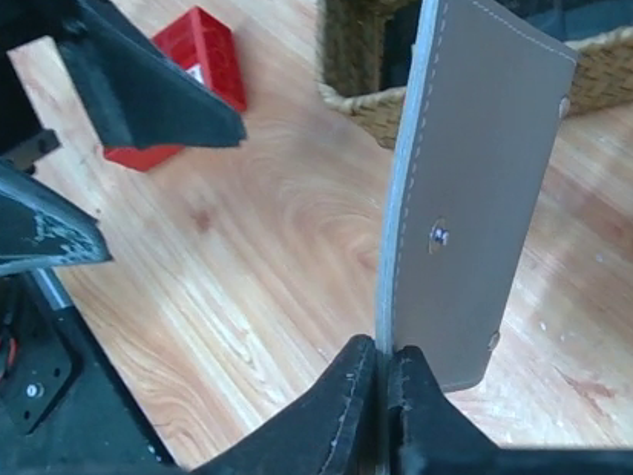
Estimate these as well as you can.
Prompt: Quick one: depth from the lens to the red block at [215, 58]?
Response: 16.8 in.

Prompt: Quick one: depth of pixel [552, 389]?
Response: 11.3 in.

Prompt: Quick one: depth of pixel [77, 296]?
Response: 19.4 in.

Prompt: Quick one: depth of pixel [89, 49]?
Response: 11.4 in.

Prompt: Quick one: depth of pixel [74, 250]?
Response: 8.5 in.

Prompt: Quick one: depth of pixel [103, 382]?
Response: 18.0 in.

